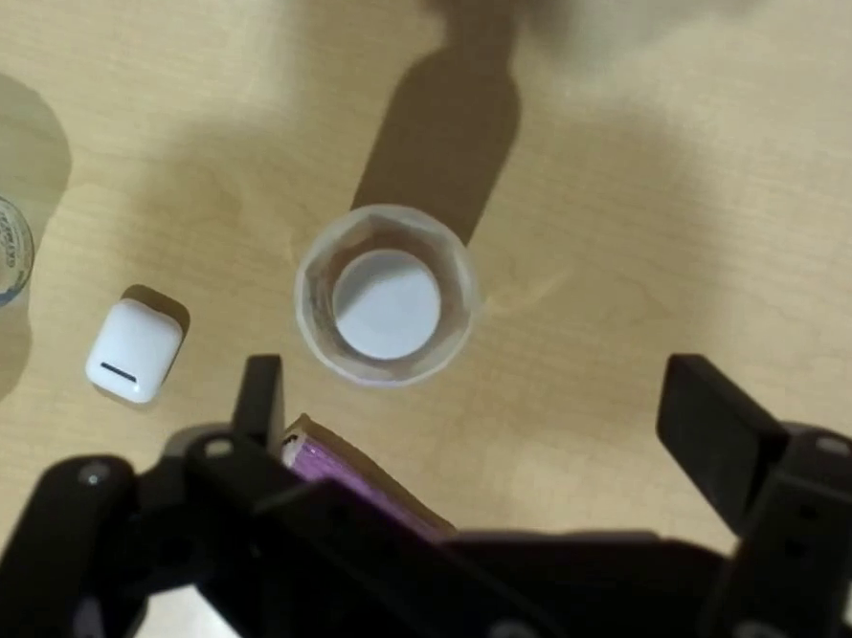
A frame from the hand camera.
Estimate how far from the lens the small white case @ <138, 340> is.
~39.1 centimetres
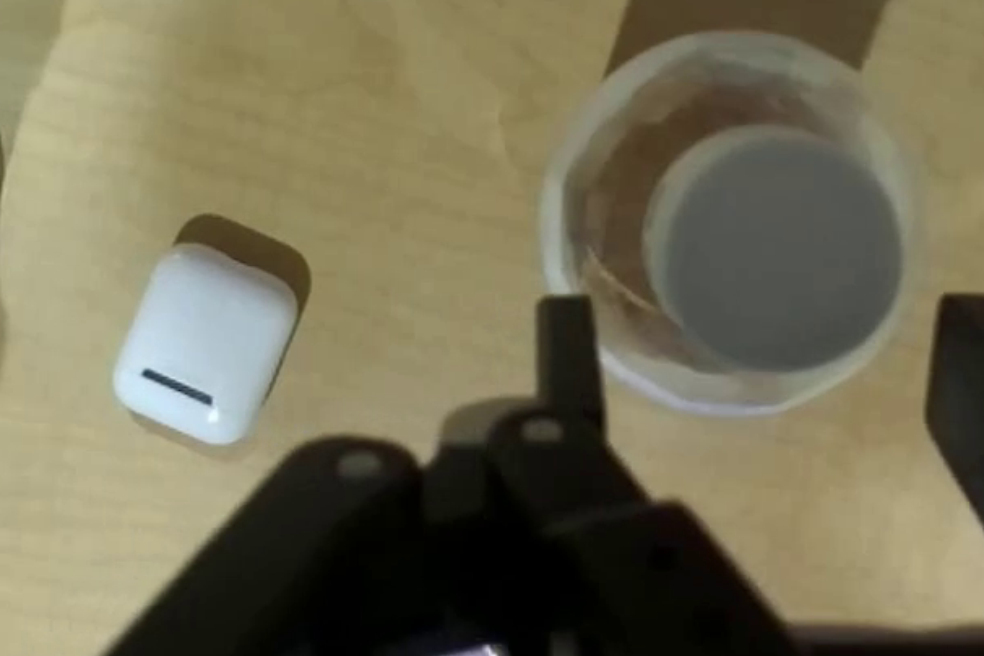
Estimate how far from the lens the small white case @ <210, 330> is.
~34.2 centimetres
